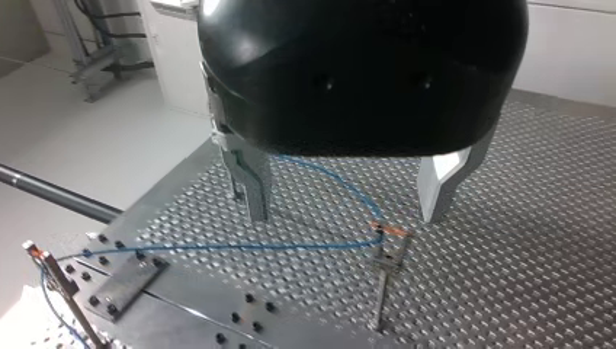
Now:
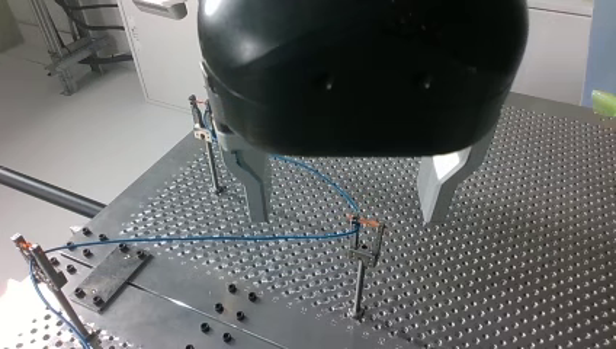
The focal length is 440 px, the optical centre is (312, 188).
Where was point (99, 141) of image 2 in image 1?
[121, 148]
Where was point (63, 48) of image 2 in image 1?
[87, 57]
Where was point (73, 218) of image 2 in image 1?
[90, 224]
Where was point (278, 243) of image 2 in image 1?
[297, 251]
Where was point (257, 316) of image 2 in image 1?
[275, 327]
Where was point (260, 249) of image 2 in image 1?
[278, 257]
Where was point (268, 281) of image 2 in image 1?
[285, 290]
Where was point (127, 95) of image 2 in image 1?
[148, 102]
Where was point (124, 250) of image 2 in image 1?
[140, 258]
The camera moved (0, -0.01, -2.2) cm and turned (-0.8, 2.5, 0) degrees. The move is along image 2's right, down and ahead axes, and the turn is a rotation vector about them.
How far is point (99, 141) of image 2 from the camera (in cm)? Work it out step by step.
Same point in image 1: (121, 148)
Lens distortion: small
Corrected for the turn = (121, 148) rotated by (0.8, -2.5, 0) degrees = (97, 141)
Disparity in x = 97 − 99 = -2 px, too small to triangulate
Depth ≈ 192.2 cm
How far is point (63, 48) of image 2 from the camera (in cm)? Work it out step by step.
Same point in image 1: (87, 57)
Lens distortion: small
Corrected for the turn = (87, 57) rotated by (0.8, -2.5, 0) degrees = (61, 47)
Disparity in x = 61 − 63 = -2 px, too small to triangulate
Depth ≈ 211.0 cm
